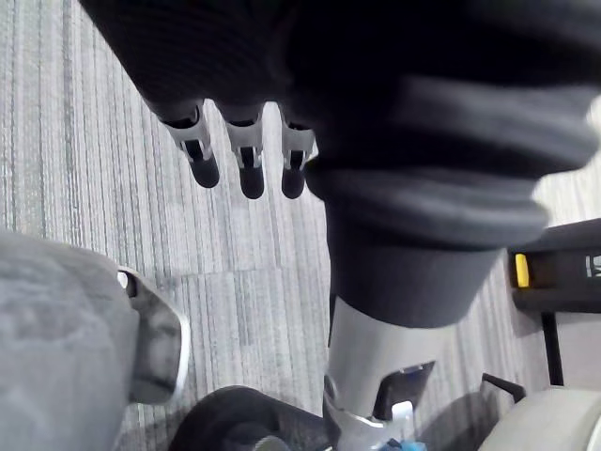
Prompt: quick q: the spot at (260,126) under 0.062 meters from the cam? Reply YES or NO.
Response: NO.

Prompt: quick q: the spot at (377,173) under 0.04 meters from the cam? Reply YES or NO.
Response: NO.

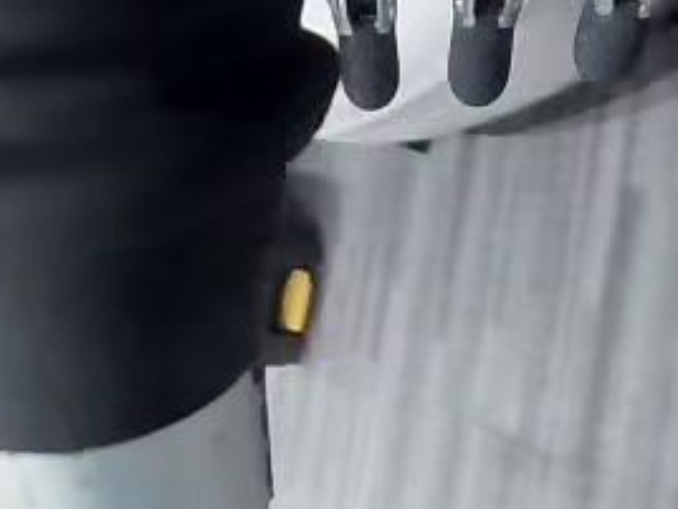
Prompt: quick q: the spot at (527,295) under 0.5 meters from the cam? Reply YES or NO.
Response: NO.

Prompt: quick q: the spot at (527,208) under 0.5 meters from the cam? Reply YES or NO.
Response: NO.

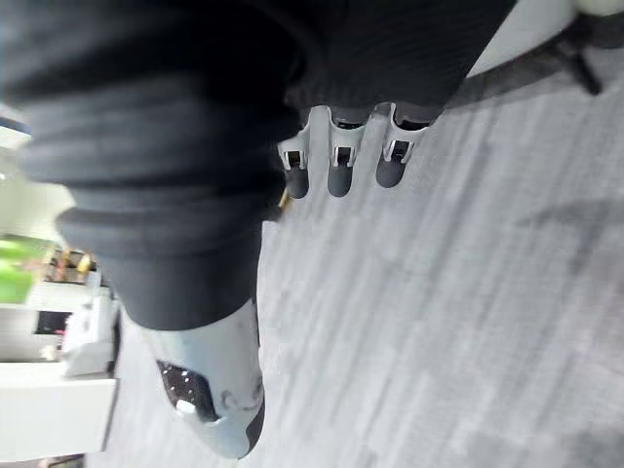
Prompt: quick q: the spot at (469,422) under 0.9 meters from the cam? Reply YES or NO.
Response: YES.

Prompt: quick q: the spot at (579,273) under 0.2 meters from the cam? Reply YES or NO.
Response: NO.

